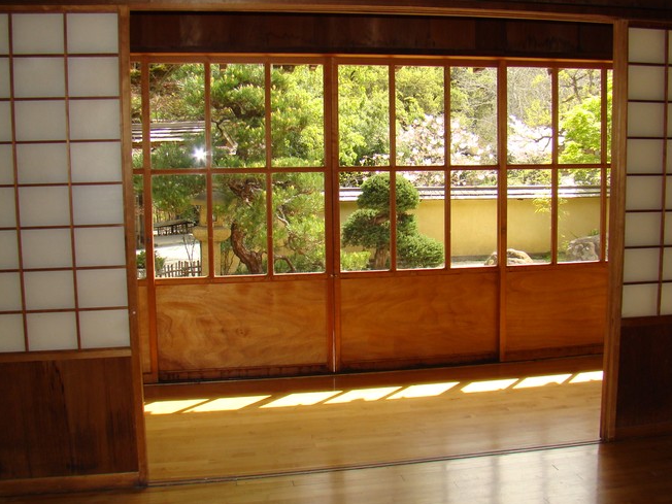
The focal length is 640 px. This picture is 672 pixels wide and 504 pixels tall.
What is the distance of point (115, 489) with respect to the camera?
2.90 m

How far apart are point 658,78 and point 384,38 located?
1.79m

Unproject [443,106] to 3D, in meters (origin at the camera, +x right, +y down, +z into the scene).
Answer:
(0.76, -1.03, 4.45)

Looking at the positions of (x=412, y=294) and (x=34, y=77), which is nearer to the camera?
(x=34, y=77)

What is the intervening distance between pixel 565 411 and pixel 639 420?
47cm

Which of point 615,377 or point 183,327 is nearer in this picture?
point 615,377

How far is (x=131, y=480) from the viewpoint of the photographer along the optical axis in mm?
2916

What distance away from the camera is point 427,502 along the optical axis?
2.65m

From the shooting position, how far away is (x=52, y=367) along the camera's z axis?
2886 mm

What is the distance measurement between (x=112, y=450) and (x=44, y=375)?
1.48ft

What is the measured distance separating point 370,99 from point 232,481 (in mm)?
2663

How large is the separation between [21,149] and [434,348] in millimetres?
2928

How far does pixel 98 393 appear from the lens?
290 cm

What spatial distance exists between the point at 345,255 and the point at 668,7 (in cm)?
244

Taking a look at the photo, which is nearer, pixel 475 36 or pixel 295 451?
pixel 295 451

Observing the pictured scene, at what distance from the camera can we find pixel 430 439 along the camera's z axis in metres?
3.29

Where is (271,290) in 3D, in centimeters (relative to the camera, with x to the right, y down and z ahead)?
(-44, 26, 437)

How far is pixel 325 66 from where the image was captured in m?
4.27

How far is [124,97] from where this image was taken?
2786mm

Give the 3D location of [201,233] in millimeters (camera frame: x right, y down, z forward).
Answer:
(-918, -128, 4385)

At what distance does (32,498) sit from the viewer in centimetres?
284
